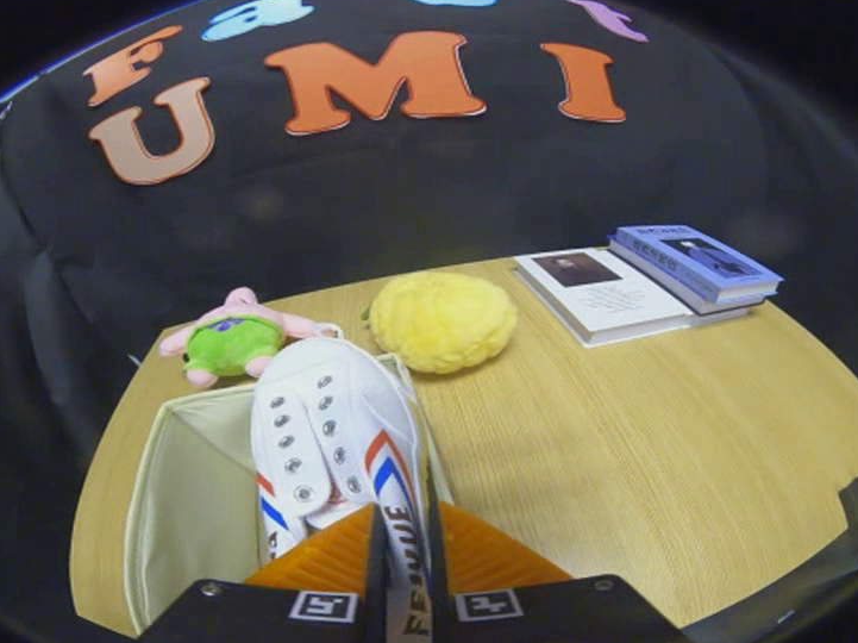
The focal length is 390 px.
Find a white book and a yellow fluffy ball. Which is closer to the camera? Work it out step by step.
White book: at (612, 306), depth: about 48.1 cm
Yellow fluffy ball: at (442, 312), depth: about 39.3 cm
Depths: 39.3 < 48.1
Answer: yellow fluffy ball
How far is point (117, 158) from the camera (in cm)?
49.7
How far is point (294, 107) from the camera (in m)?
0.511
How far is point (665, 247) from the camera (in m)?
0.481
